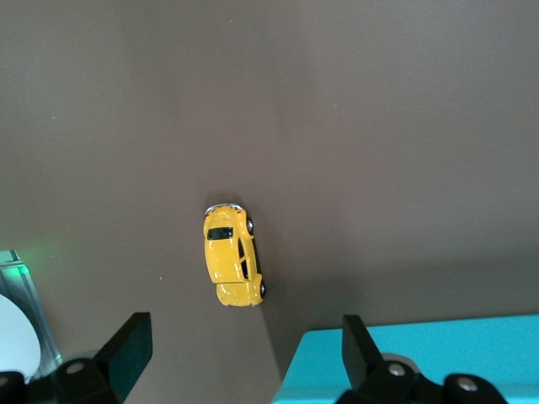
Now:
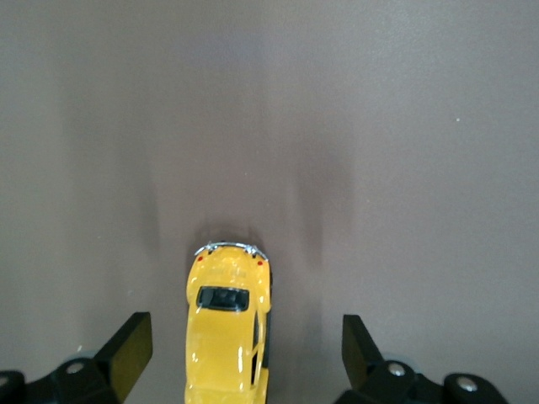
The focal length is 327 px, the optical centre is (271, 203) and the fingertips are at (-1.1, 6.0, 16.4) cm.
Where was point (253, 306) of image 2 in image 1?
[236, 235]
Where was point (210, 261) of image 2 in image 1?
[213, 215]
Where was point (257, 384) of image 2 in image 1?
[251, 279]
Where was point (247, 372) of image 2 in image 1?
[240, 270]
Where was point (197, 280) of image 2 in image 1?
[207, 226]
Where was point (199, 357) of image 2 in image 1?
[213, 264]
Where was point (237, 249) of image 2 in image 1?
[226, 206]
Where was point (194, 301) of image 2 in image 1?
[206, 238]
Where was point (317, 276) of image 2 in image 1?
[277, 215]
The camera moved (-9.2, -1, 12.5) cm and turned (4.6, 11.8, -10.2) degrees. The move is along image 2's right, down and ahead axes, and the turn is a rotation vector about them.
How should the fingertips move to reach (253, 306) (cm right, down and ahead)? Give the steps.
Match in image 1: (236, 235)
Lens distortion: small
With the camera's turn undone = (236, 235) rotated by (-4.6, -11.8, 10.2) degrees = (157, 251)
Disparity in x = 157 - 253 = -96 px
Pixels from centre = 157 - 271 = -114 px
Depth = (focal length * move right - pixels from centre * move ahead) / disparity = (327 * (-9.2) - (-114) * 12.5) / (-96) = (-3008.4 - (-1425)) / (-96) = -1583.4 / (-96) = 16.5 cm
Right of the camera = (x - centre x) * depth / focal length = (253 - 271) * 16.5 / 327 = -0.9 cm
Down from the camera = (y - centre y) * depth / focal length = (306 - 203) * 16.5 / 327 = 5.2 cm
From the fingertips = (right, down, depth) - fingertips = (-0.9, 5.2, 16.5) - (-1.1, 6.0, 16.4) = (0.2, -0.8, 0.1) cm
Between the fingers? yes
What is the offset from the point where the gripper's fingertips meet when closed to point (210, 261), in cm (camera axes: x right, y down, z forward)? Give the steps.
Match in image 1: (213, 215)
Lens distortion: small
With the camera's turn undone = (213, 215) rotated by (-4.6, -11.8, 10.2) degrees = (136, 225)
Disparity in x = 136 - 210 = -74 px
Pixels from centre = 136 - 271 = -135 px
Depth = (focal length * move right - pixels from centre * move ahead) / disparity = (327 * (-9.2) - (-135) * 12.5) / (-74) = (-3008.4 - (-1687.5)) / (-74) = -1320.9 / (-74) = 17.9 cm
Right of the camera = (x - centre x) * depth / focal length = (210 - 271) * 17.9 / 327 = -3.3 cm
Down from the camera = (y - centre y) * depth / focal length = (261 - 203) * 17.9 / 327 = 3.2 cm
From the fingertips = (right, down, depth) - fingertips = (-3.3, 3.2, 17.9) - (-1.1, 6.0, 16.4) = (-2.2, -2.8, 1.5) cm
Between the fingers? no
